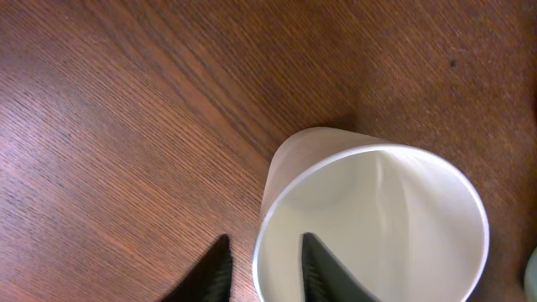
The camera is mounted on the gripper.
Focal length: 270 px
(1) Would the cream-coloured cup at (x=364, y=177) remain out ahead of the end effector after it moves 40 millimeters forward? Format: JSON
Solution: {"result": true}
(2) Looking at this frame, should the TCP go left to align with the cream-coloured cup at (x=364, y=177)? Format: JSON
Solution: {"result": false}
